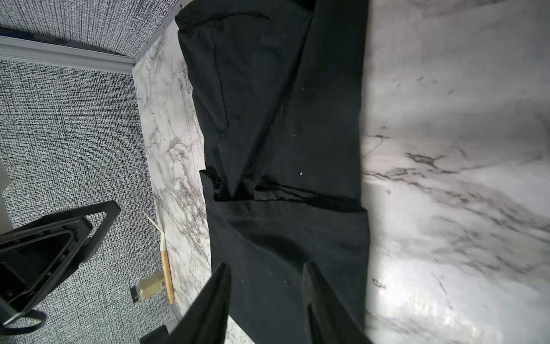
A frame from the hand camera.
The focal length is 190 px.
What's the vertical misalignment between the gripper heading and the black cloth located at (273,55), seen in the wrist cam?
1: down: 9.4 cm
2: up: 9.4 cm
2
My fingers vs the black cloth: how far apart, left to right? I need it in centimetres.
right: 0.3 cm
What's the approach-axis offset to the black cloth from the fingertips?
1: 17.4 cm
2: 11.0 cm
2
